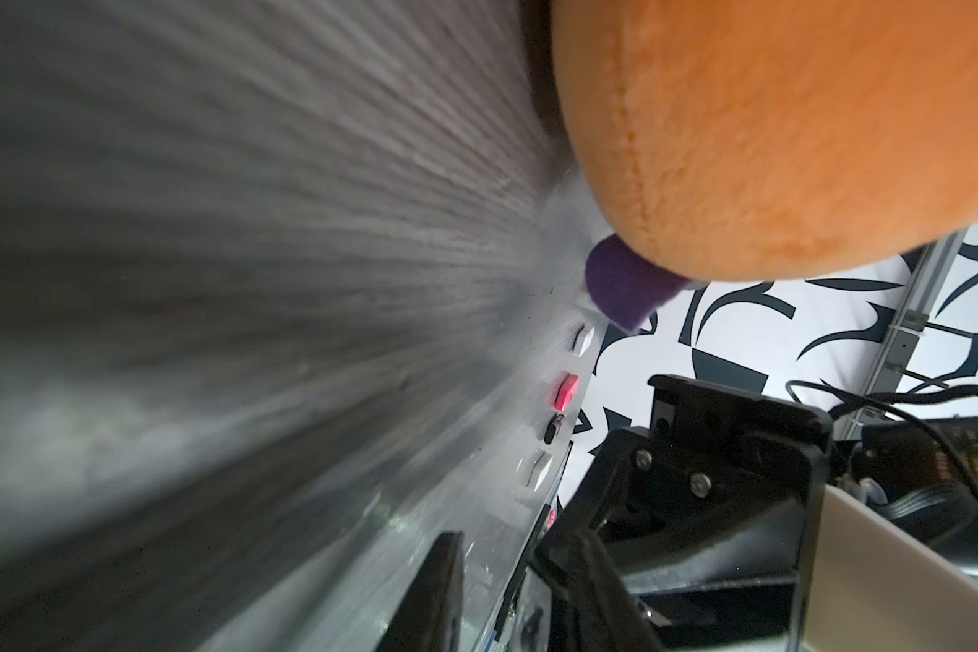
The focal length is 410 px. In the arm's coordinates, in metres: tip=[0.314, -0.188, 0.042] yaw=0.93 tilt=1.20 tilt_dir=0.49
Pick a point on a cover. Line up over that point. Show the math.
Cover: at (528, 628)
Going straight down, the gripper lands at: (405, 506)
Gap right in the picture ≈ -0.009 m (as if seen from straight overhead; perspective puts the point's pixel right of the landing spot)
Gap up in the picture ≈ -0.014 m
Picture right, in the arm's axes = (cos(yaw), sin(yaw)) = (cos(0.93), sin(0.93)) = (0.598, 0.802)
Picture up, in the arm's axes = (-sin(yaw), cos(yaw)) = (-0.802, 0.598)
Move = gap right × picture right + gap up × picture up = -0.009 × (0.598, 0.802) + (-0.014) × (-0.802, 0.598) = (0.006, -0.016) m
Goal = tip + move = (0.314, -0.188) + (0.006, -0.016) = (0.320, -0.204) m
Distance to move = √(0.006² + (-0.016)²) = 0.017 m
Already lined up (within 0.02 m)? 0.017 < 0.02, so yes
